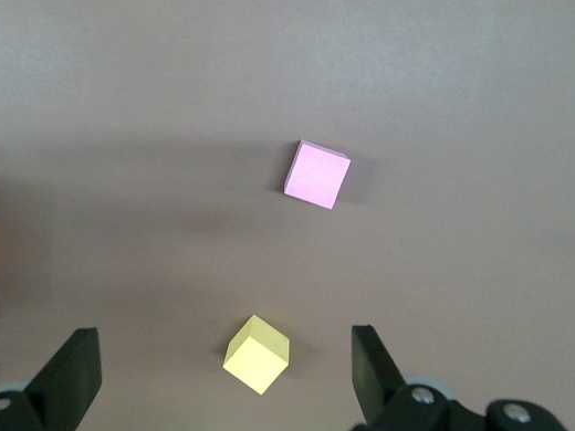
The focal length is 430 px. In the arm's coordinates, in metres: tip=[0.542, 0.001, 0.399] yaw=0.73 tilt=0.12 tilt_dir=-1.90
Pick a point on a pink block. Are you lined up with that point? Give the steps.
Pink block: pixel (320, 169)
Where the gripper would land: (276, 169)
Error right in the image ~ 0.053 m
Error up in the image ~ 0.009 m
Image right, in the arm's axes = (cos(yaw), sin(yaw)) = (cos(0.73), sin(0.73)) = (0.745, 0.667)
Image up, in the arm's axes = (-sin(yaw), cos(yaw)) = (-0.667, 0.745)
Move = error right * image right + error up * image up = 0.053 * (0.745, 0.667) + 0.009 * (-0.667, 0.745) = (0.033, 0.042) m
Goal = tip + move = (0.542, 0.001) + (0.033, 0.042) = (0.575, 0.043) m
Length of the move = sqrt(0.033**2 + 0.042**2) = 0.053 m
Lined up (within 0.02 m)? 0.053 >= 0.02, so no
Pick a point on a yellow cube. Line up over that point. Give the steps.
Yellow cube: pixel (258, 351)
Where the gripper would land: (276, 169)
Error right in the image ~ -0.021 m
Error up in the image ~ -0.228 m
Image right, in the arm's axes = (cos(yaw), sin(yaw)) = (cos(0.73), sin(0.73)) = (0.745, 0.667)
Image up, in the arm's axes = (-sin(yaw), cos(yaw)) = (-0.667, 0.745)
Move = error right * image right + error up * image up = -0.021 * (0.745, 0.667) + (-0.228) * (-0.667, 0.745) = (0.136, -0.184) m
Goal = tip + move = (0.542, 0.001) + (0.136, -0.184) = (0.678, -0.183) m
Length of the move = sqrt(0.136**2 + (-0.184)**2) = 0.229 m
Lined up already (within 0.02 m)? 0.229 >= 0.02, so no
